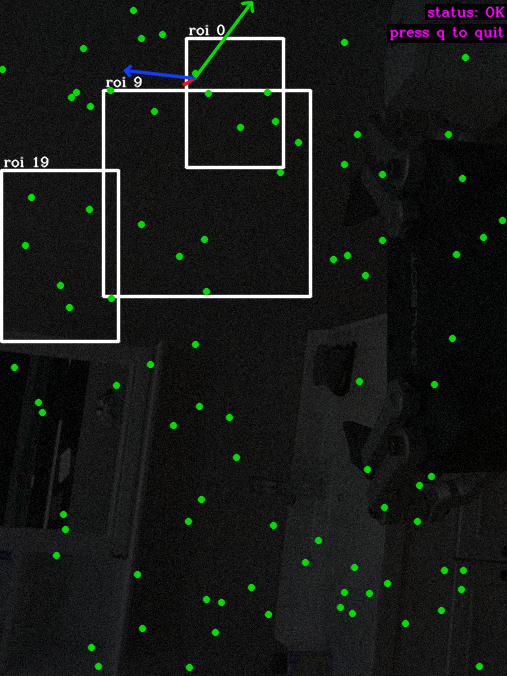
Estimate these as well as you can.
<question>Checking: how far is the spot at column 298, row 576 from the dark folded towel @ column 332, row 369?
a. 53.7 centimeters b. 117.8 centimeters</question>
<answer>a.</answer>
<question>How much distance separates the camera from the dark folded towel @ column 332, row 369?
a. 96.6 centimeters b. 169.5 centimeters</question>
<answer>a.</answer>
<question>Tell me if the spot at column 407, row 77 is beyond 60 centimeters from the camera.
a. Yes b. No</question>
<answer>a.</answer>
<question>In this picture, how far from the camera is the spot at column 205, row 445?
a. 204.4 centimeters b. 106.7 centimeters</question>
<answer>b.</answer>
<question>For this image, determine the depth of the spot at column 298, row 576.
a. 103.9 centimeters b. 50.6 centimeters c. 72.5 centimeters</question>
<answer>a.</answer>
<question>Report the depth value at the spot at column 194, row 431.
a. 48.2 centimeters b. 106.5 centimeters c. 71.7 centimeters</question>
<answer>b.</answer>
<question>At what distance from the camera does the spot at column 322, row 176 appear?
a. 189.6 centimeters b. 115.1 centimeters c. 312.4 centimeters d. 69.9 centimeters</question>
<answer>b.</answer>
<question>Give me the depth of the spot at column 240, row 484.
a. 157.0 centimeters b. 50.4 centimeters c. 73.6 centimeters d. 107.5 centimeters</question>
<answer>d.</answer>
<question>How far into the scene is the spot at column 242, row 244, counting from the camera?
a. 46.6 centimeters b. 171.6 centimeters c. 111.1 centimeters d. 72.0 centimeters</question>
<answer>c.</answer>
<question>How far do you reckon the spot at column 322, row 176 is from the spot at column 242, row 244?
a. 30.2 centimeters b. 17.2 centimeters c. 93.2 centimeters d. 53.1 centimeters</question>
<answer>a.</answer>
